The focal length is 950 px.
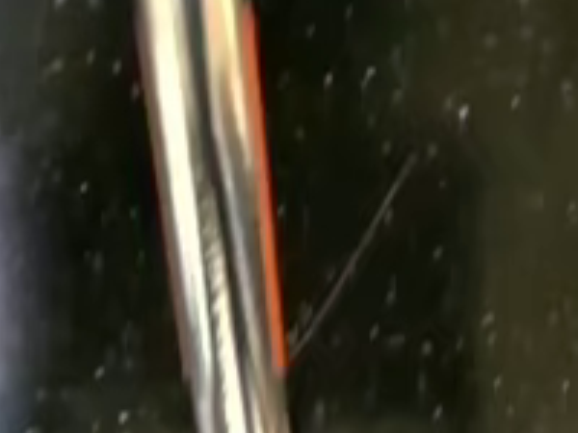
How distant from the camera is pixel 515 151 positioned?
102 mm

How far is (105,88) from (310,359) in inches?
1.46

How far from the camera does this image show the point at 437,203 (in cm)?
10.3

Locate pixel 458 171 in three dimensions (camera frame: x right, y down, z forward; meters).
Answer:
(0.018, -0.004, 0.102)

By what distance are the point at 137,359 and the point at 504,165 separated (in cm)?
4.5

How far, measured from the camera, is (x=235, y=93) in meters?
0.092

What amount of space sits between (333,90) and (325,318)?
25mm

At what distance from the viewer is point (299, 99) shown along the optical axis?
3.89 inches

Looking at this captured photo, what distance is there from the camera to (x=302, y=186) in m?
0.101

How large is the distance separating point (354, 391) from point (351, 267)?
1.5 centimetres

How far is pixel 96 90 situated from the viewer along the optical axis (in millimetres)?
97

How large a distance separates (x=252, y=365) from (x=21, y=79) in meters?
0.037

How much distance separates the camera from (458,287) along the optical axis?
4.15 inches

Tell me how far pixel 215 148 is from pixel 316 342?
0.026 m

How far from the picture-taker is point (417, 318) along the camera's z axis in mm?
106

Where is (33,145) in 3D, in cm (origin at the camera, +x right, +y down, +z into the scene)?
(-2.6, -0.7, 9.8)

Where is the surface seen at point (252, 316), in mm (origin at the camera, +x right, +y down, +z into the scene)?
(-4, 11, 98)

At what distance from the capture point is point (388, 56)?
9.8 centimetres
